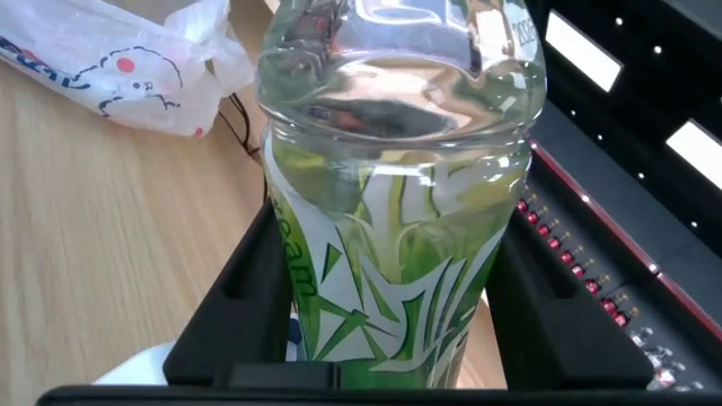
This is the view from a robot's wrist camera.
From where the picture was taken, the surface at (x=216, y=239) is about 13 in away.
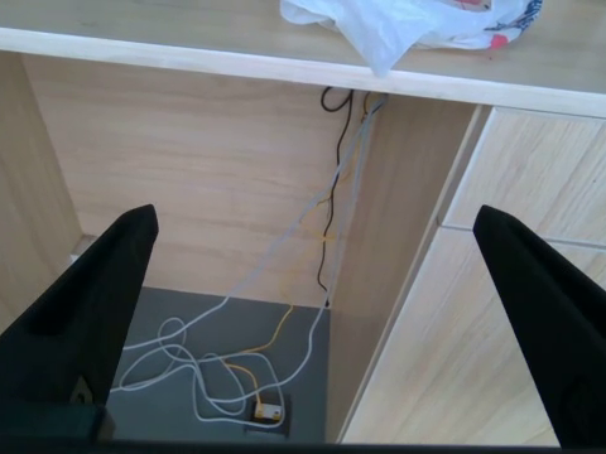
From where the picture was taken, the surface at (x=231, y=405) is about 43 in away.
